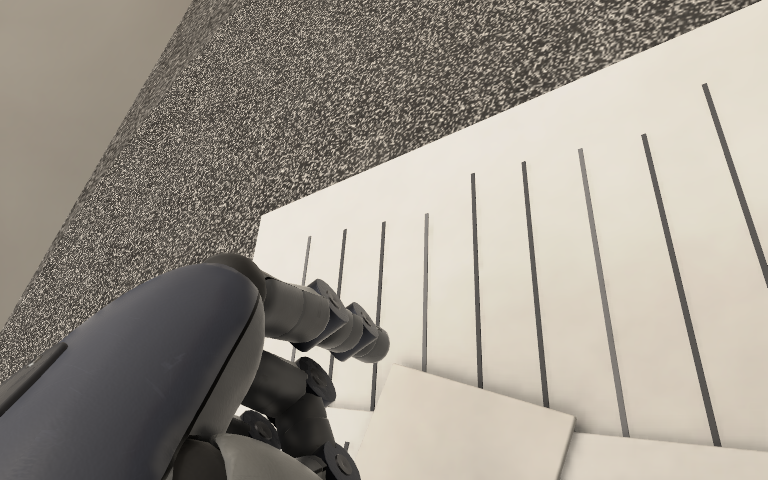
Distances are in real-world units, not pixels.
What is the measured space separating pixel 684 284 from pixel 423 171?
15.7cm

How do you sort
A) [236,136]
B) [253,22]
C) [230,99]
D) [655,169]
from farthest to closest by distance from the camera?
[253,22] → [230,99] → [236,136] → [655,169]

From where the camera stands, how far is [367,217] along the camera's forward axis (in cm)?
36.1

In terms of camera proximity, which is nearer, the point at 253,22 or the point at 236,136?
the point at 236,136

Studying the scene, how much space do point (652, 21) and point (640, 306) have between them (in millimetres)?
153

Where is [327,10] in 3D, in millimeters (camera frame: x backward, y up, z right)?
(-526, 191, -47)

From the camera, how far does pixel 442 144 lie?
1.160 feet

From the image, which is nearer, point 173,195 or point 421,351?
point 421,351

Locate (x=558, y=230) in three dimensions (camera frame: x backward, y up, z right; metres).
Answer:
(-0.279, 0.004, 0.077)

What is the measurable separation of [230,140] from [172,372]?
0.439 metres

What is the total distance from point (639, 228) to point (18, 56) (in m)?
1.001

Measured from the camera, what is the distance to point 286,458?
0.102 meters

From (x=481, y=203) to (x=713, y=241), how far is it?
110mm

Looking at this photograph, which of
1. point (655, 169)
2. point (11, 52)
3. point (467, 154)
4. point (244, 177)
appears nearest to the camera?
point (655, 169)

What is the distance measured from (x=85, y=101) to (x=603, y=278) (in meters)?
1.000

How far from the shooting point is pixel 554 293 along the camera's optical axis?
0.265 meters

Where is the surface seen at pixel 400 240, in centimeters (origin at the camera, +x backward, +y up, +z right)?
(-33.6, 0.0, 0.9)

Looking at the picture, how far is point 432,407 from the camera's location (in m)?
0.265

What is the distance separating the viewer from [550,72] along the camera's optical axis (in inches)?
13.17

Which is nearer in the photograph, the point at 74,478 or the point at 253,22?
the point at 74,478

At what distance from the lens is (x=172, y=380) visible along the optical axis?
0.098 m

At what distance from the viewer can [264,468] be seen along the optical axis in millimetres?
96

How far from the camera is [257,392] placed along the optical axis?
6.52 inches
